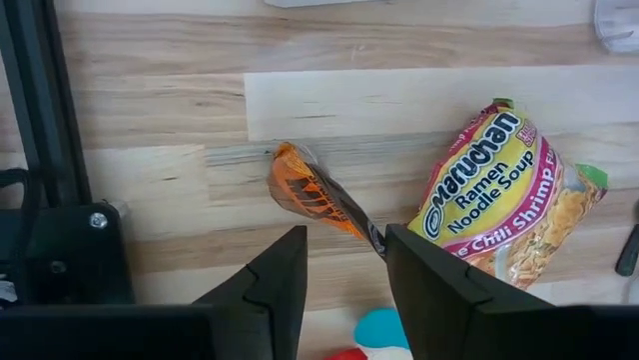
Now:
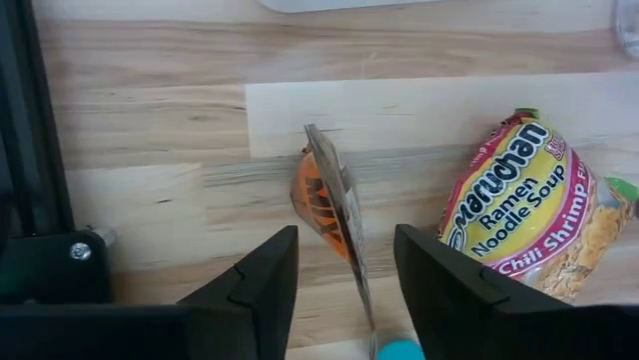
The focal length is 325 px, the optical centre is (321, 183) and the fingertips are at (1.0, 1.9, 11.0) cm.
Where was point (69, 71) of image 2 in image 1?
[86, 60]
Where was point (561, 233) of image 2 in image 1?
[529, 213]
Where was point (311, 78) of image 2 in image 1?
[305, 68]
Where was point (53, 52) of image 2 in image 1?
[71, 43]
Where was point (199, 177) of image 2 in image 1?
[202, 157]
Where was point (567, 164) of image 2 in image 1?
[536, 150]
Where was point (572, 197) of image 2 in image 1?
[540, 180]
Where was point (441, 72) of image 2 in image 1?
[426, 63]
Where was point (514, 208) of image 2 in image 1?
[486, 189]
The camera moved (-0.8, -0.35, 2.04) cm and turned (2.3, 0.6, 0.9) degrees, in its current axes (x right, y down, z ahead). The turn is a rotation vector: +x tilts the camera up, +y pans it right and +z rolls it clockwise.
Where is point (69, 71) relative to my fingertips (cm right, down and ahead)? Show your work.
In image 1: (86, 60)
Lens distortion: small
Without the rotation = (86, 60) rotated by (-2.3, -0.6, -0.9) degrees = (82, 78)
Parallax in x = 82 − 69 = 13 px
Pixels from centre = 82 − 321 = -239 px
Depth = (focal length × move right − pixels from centre × move ahead) / parallax = (325 × (-0.8) − (-239) × 2.04) / 13 = (-260 − (-487.56)) / 13 = 227.56 / 13 = 17.5 cm
Right of the camera ≈ -13.8 cm
Down from the camera ≈ -6.1 cm
From the fingertips = (right, down, depth) − fingertips = (-13.8, -6.1, 17.5) − (1.0, 1.9, 11.0) = (-14.8, -8.0, 6.5) cm
Between the fingers? no
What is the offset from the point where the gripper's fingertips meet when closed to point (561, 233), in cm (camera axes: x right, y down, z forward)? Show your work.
In image 1: (529, 213)
Lens distortion: small
Without the rotation = (529, 213) rotated by (-2.3, -0.6, -0.9) degrees = (526, 223)
Parallax in x = 526 − 561 = -35 px
Pixels from centre = 526 − 321 = 205 px
Depth = (focal length × move right − pixels from centre × move ahead) / parallax = (325 × (-0.8) − 205 × 2.04) / (-35) = (-260 − 418.2) / (-35) = -678.2 / (-35) = 19.4 cm
Right of the camera ≈ 14.6 cm
Down from the camera ≈ 3.1 cm
From the fingertips = (right, down, depth) − fingertips = (14.6, 3.1, 19.4) − (1.0, 1.9, 11.0) = (13.6, 1.2, 8.4) cm
Between the fingers? no
